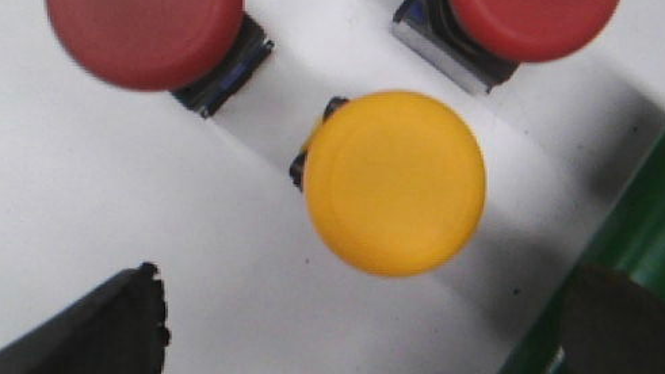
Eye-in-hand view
sideways + vertical offset from gripper axis to the yellow button
Use a full sentence.
Relative to where the gripper currently aims, the yellow button lies 0.7 centimetres right and 1.9 centimetres up.

Distance the end effector must still advance to draw even with the yellow button? Use a full sentence.
In the gripper's forward direction, the gap from the tips to the yellow button measures 3.2 centimetres.

